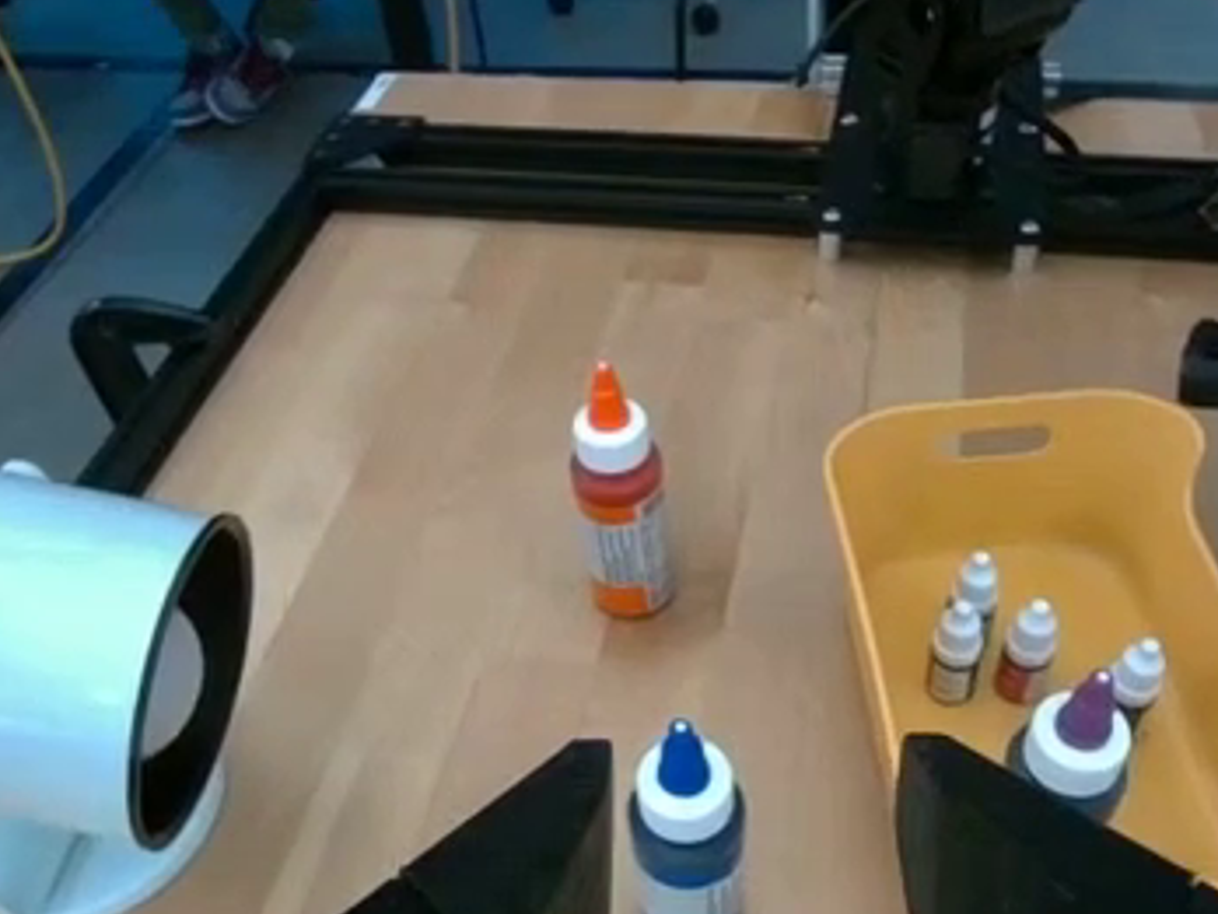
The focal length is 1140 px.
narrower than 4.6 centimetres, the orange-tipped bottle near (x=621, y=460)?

Yep

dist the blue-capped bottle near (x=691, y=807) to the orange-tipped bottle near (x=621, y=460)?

15.0 centimetres

